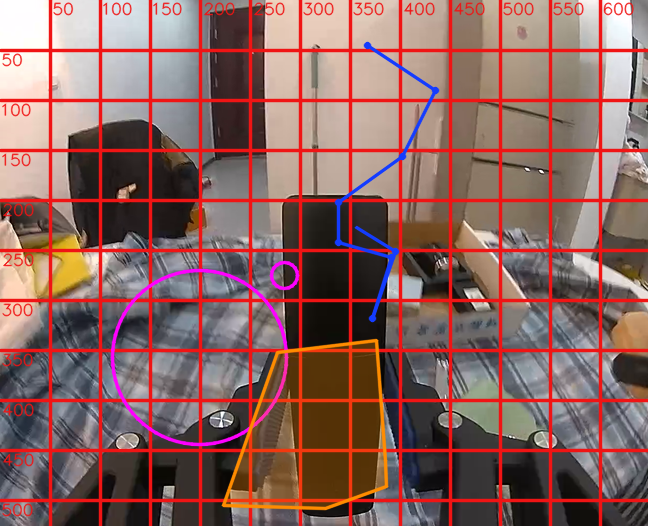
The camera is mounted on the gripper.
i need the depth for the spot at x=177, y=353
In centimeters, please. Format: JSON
{"result_cm": 27.8}

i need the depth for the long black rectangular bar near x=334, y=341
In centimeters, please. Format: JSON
{"result_cm": 10.2}

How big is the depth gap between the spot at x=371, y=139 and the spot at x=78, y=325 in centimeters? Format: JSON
{"result_cm": 136.9}

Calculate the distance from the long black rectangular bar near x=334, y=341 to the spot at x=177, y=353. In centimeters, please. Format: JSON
{"result_cm": 23.6}

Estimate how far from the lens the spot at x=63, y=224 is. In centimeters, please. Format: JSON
{"result_cm": 41.5}

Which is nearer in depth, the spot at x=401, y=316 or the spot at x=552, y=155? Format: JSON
{"result": "spot at x=401, y=316"}

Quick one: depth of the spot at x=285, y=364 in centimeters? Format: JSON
{"result_cm": 10.5}

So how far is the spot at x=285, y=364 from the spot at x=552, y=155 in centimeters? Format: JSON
{"result_cm": 156.8}

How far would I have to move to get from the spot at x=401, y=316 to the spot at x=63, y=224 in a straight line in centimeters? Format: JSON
{"result_cm": 54.4}

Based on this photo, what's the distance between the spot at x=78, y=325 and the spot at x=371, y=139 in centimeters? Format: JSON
{"result_cm": 162.6}

